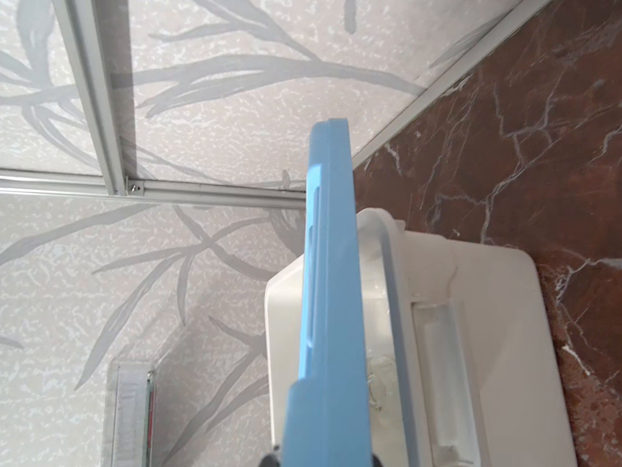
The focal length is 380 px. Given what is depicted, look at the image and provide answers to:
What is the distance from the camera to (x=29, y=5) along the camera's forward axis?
1.210ft

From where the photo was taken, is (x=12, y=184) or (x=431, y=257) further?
(x=12, y=184)

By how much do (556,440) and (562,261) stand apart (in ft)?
0.44

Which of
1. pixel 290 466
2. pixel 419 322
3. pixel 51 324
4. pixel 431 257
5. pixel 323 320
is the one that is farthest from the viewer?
pixel 51 324

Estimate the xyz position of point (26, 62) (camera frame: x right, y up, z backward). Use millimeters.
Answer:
(-316, 177, -438)

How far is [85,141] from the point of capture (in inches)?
23.75

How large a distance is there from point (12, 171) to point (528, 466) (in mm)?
823

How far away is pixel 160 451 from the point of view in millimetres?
674

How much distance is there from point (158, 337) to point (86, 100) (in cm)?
42.7

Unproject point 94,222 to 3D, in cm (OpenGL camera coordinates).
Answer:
(-40.2, 1.7, -72.1)

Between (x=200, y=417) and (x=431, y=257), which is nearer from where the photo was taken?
(x=431, y=257)

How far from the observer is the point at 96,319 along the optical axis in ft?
2.25

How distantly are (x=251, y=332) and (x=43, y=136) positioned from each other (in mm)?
470

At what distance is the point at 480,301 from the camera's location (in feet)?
0.96

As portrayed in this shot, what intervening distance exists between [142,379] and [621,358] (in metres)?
0.66

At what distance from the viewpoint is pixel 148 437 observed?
57.9cm

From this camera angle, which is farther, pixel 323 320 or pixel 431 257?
pixel 431 257

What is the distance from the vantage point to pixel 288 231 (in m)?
0.86

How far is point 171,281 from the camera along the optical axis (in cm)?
74.7

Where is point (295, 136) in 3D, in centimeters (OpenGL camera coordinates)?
(-2.6, 14.6, -63.3)

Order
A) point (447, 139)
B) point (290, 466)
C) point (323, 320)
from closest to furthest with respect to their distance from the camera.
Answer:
point (290, 466) → point (323, 320) → point (447, 139)

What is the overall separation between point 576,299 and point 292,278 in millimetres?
284

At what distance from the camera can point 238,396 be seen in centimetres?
74.3
